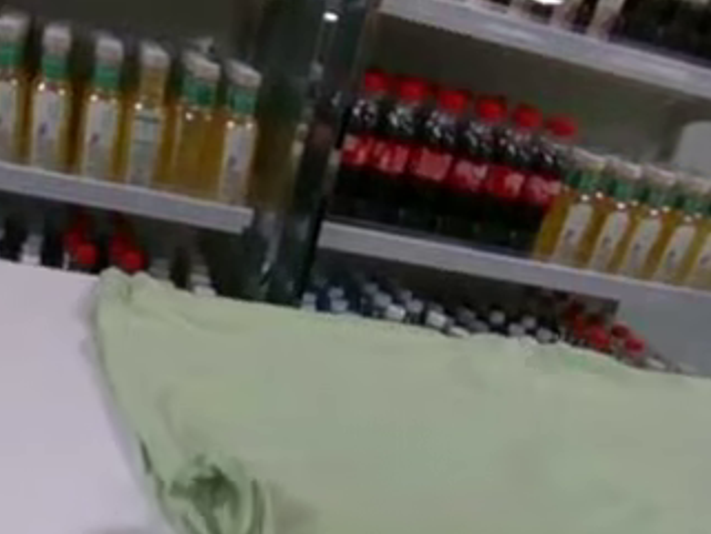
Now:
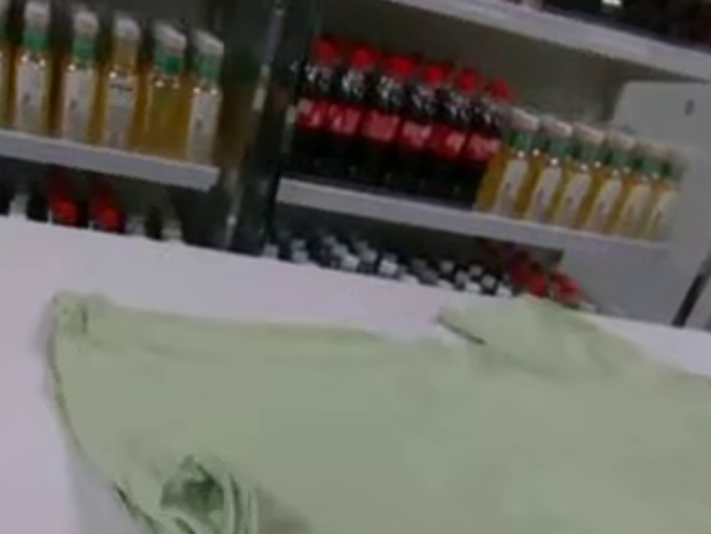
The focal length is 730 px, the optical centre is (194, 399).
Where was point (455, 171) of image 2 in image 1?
[512, 215]
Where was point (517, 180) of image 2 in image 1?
[580, 225]
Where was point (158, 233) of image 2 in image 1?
[184, 280]
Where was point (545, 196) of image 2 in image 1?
[611, 242]
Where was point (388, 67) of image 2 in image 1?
[439, 102]
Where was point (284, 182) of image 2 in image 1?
[326, 226]
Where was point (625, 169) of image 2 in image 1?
[697, 214]
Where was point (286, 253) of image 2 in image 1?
[325, 303]
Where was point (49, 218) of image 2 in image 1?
[65, 261]
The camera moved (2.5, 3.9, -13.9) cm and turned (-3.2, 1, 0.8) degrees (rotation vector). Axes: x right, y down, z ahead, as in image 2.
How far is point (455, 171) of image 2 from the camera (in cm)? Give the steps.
Same point in image 1: (512, 215)
Lens distortion: small
Without the rotation = (512, 215) rotated by (3.2, -1, -0.8) degrees = (499, 168)
Parallax in x = 499 - 455 = 44 px
Pixels from centre = 499 - 194 = 305 px
Depth = (focal length · move right - pixels from centre · move ahead) / parallax = (730 · 2.5 - 305 · (-13.9)) / 44 = (1825 - (-4239.5)) / 44 = 6064.5 / 44 = 137.8 cm
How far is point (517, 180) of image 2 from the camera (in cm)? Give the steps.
Same point in image 1: (580, 225)
Lens distortion: small
Without the rotation = (580, 225) rotated by (3.2, -1, -0.8) degrees = (567, 178)
Parallax in x = 567 - 517 = 50 px
Pixels from centre = 567 - 194 = 373 px
Depth = (focal length · move right - pixels from centre · move ahead) / parallax = (730 · 2.5 - 373 · (-13.9)) / 50 = (1825 - (-5184.7)) / 50 = 7009.7 / 50 = 140.2 cm
